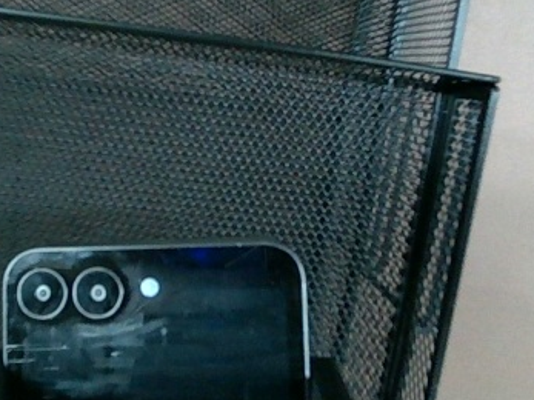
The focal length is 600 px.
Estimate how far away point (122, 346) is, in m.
0.139
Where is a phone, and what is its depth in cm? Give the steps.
Location: (157, 360)
Edge pixels: (10, 386), (307, 386)
Size in the image = 307 − 10 = 297 px
Physical size ≈ 7.0 cm
Depth = focal length × physical size / size in the image = 600 × 7.0 / 297 = 14.1 cm
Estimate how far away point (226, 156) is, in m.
0.321
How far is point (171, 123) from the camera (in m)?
0.317
